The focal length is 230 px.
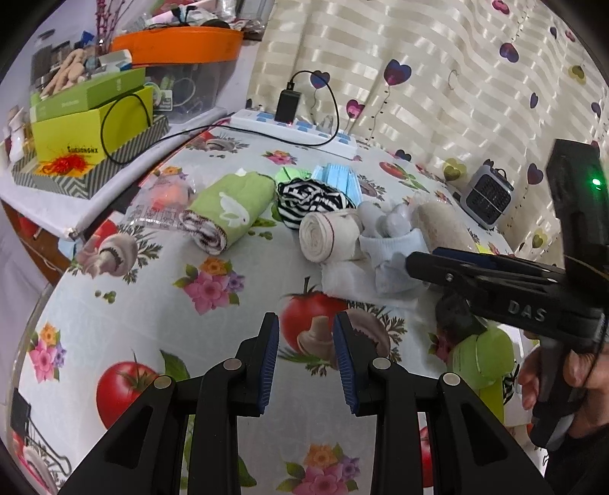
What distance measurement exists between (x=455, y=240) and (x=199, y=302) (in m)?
0.270

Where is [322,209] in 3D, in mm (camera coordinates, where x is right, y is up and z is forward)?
(19, 49, 232)

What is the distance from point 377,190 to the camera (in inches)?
14.56

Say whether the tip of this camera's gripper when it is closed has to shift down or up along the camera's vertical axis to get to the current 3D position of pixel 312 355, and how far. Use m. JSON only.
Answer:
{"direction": "down", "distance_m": 0.040}

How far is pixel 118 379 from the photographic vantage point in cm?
11.3

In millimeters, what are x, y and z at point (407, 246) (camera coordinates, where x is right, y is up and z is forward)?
(82, 9, 173)

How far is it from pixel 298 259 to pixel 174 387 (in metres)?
0.175

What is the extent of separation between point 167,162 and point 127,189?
0.072 metres

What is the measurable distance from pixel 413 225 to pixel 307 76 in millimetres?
396

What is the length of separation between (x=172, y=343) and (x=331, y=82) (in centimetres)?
55.4

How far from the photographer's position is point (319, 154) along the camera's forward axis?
405 mm

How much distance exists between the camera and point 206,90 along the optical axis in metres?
0.408

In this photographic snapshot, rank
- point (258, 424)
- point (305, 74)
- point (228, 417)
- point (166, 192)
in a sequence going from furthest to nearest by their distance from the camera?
point (305, 74) > point (166, 192) > point (258, 424) > point (228, 417)

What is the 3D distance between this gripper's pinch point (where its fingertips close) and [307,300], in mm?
72

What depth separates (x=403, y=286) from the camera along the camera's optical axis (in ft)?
0.610

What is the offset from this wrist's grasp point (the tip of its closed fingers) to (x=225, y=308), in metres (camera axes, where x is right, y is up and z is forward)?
(-0.062, -0.005, 0.047)

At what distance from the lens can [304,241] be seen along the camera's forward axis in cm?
21.9

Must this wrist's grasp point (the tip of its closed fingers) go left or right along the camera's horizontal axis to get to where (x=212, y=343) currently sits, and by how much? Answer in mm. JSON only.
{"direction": "left", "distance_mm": 67}

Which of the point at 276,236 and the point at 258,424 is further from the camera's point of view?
the point at 276,236

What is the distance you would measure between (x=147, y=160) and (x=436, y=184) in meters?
0.632

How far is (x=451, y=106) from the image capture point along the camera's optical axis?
0.386 m

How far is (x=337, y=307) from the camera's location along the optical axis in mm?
206

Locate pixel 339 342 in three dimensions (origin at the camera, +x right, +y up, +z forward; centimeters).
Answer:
(1.6, -3.9, 10.3)

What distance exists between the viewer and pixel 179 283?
0.584ft

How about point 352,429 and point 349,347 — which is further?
point 352,429

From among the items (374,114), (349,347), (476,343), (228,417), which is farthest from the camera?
(374,114)

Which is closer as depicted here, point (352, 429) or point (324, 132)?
point (352, 429)
